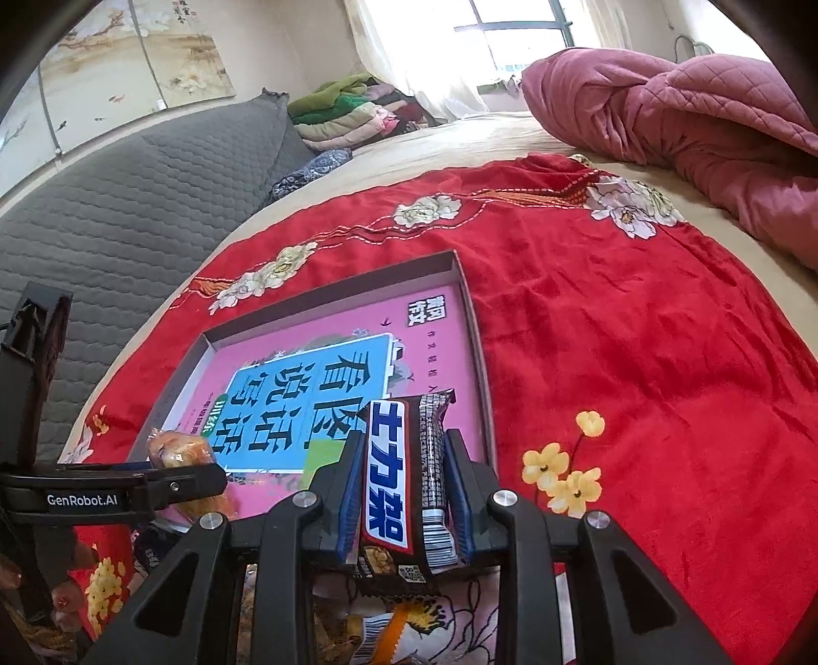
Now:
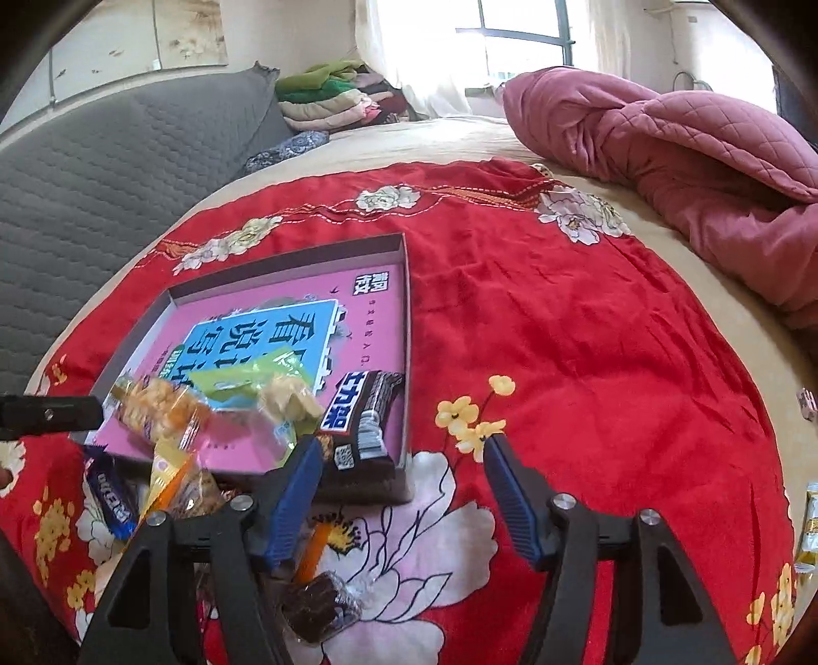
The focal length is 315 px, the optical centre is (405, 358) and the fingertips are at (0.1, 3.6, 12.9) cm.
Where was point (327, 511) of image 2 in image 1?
[408, 593]
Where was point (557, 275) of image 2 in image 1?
[627, 281]
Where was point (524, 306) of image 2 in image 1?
[602, 324]
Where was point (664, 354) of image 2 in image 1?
[746, 362]
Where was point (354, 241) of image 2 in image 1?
[401, 264]
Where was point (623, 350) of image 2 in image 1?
[708, 364]
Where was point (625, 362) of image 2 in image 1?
[710, 377]
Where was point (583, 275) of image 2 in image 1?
[652, 278]
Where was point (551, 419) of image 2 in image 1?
[647, 461]
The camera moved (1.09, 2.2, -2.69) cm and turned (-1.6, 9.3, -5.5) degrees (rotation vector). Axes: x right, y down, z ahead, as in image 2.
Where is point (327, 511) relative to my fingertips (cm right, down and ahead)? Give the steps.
In image 1: (408, 593)
Lens distortion: too large to triangulate
Depth ≈ 13.8 cm
Right of the camera ≈ -3.8 cm
Down from the camera ≈ 7.5 cm
Offset = (right, down, depth) − fingertips = (-3.8, 7.5, 13.8) − (0.1, 3.6, 12.9) = (-3.9, 3.9, 0.9) cm
Would closing now pinch that exact spot? no
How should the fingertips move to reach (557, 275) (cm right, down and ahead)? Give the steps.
In image 1: (627, 281)
Lens distortion: large, but it has little effect on this depth
Without the rotation = (627, 281) rotated by (1.6, -9.3, 5.5) degrees = (565, 297)
Shift in y = 297 − 275 = 22 px
Pixels from centre = 297 − 358 = -61 px
Depth = (focal length × move down − pixels from centre × move ahead) / shift = (315 × 2.2 − (-61) × (-2.69)) / 22 = (693 − 164.09) / 22 = 528.91 / 22 = 24.0 cm
Right of the camera ≈ 13.0 cm
Down from the camera ≈ -7.1 cm
Offset = (right, down, depth) − fingertips = (13.0, -7.1, 24.0) − (0.1, 3.6, 12.9) = (12.9, -10.7, 11.1) cm
Would closing now pinch that exact spot? no
